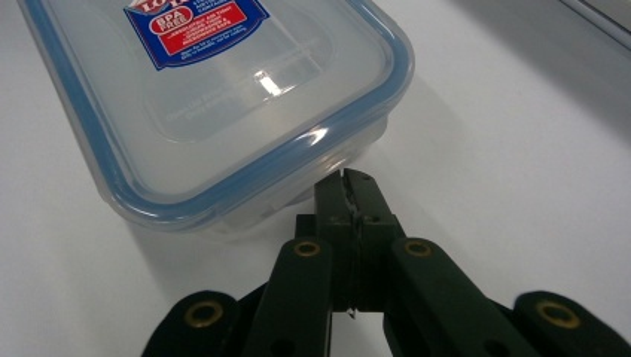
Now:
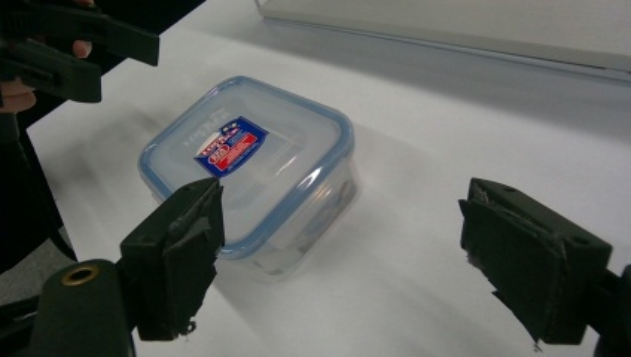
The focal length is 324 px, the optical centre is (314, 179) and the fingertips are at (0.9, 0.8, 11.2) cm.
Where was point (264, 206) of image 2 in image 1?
[232, 151]
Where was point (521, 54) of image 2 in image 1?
out of view
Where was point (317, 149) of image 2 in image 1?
[343, 85]
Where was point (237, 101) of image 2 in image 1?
out of view
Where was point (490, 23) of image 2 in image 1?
out of view
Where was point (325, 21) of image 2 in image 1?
out of view
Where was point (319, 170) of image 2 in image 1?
[334, 125]
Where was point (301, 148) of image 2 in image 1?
[316, 70]
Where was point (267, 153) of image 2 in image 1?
[257, 54]
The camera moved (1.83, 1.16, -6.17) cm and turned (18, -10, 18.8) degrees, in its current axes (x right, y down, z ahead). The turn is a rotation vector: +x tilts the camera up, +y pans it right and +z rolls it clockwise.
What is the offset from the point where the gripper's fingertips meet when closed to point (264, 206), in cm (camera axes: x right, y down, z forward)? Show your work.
In image 1: (232, 151)
Lens distortion: small
Without the rotation = (232, 151) rotated by (-18, 10, -18.8) degrees = (300, 271)
Parallax in y = 271 - 206 = 65 px
Pixels from centre = 271 - 179 = 92 px
Depth = (focal length * move down - pixels from centre * move ahead) / parallax = (324 * 1.16 - 92 * (-6.17)) / 65 = (375.84 - (-567.64)) / 65 = 943.48 / 65 = 14.5 cm
Right of the camera = (x - centre x) * depth / focal length = (264 - 314) * 14.5 / 324 = -2.2 cm
Down from the camera = (y - centre y) * depth / focal length = (206 - 179) * 14.5 / 324 = 1.2 cm
From the fingertips = (right, down, depth) - fingertips = (-2.2, 1.2, 14.5) - (0.9, 0.8, 11.2) = (-3.1, 0.4, 3.3) cm
Would the fingertips close on that exact spot? no
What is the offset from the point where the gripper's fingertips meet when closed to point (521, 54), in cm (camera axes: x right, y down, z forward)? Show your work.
In image 1: out of view, so can't triangulate
Depth by eye ≈ 20.3 cm
Right of the camera = (x - centre x) * depth / focal length = (521 - 314) * 20.3 / 324 = 13.0 cm
Down from the camera = (y - centre y) * depth / focal length = (54 - 179) * 20.3 / 324 = -7.8 cm
From the fingertips = (right, down, depth) - fingertips = (13.0, -7.8, 20.3) - (0.9, 0.8, 11.2) = (12.1, -8.6, 9.1) cm
Would the fingertips close on that exact spot? no
